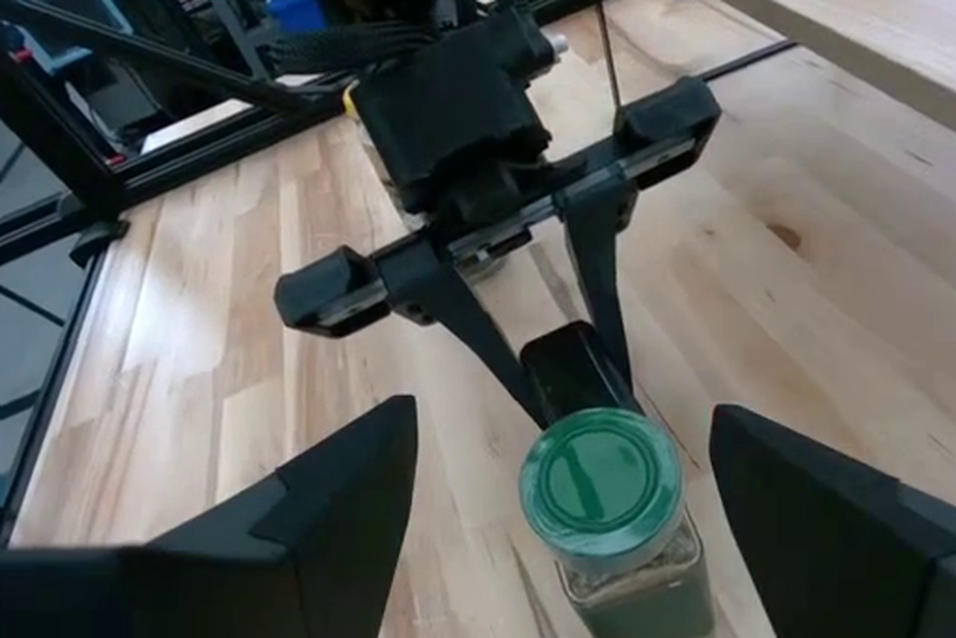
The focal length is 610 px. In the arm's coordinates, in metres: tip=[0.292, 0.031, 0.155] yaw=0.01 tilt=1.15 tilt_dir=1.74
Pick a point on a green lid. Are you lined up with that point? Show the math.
Green lid: at (602, 474)
Where the gripper would land if lowered straight down: (635, 564)
Error right in the picture ≈ -0.005 m
Error up in the picture ≈ 0.024 m
Picture right, in the arm's axes = (cos(yaw), sin(yaw)) = (cos(0.01), sin(0.01)) = (1.000, 0.010)
Picture up, in the arm's axes = (-sin(yaw), cos(yaw)) = (-0.010, 1.000)
Move = error right × picture right + error up × picture up = -0.005 × (1.000, 0.010) + 0.024 × (-0.010, 1.000) = (-0.005, 0.024) m
Goal = tip + move = (0.292, 0.031) + (-0.005, 0.024) = (0.287, 0.055) m
Distance to move = √((-0.005)² + 0.024²) = 0.025 m
Lined up (within 0.02 m)? 0.025 ≥ 0.02, so no
